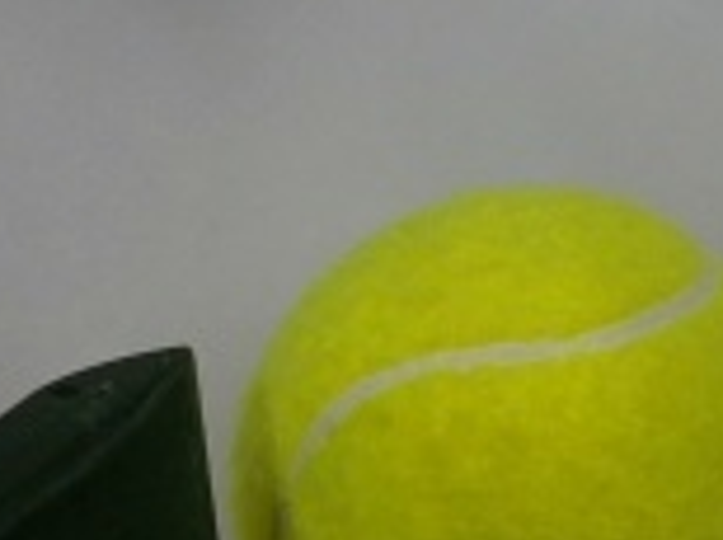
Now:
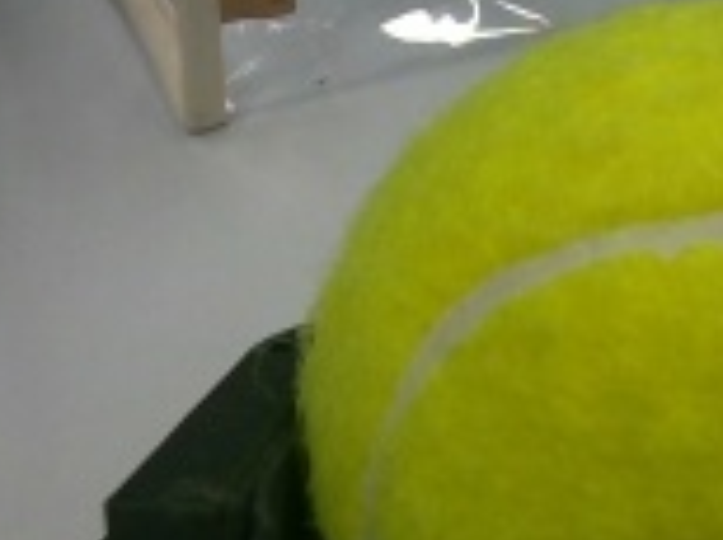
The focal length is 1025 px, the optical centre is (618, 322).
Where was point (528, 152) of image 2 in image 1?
moved
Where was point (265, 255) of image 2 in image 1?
out of view
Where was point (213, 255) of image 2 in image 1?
out of view
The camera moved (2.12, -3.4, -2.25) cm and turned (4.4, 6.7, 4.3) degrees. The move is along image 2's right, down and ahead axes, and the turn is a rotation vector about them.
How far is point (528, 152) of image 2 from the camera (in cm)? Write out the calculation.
In image 1: it moved, so can't triangulate
Depth ≈ 6.3 cm
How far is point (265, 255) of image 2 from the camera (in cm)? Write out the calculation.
In image 1: out of view, so can't triangulate
Depth ≈ 22.6 cm
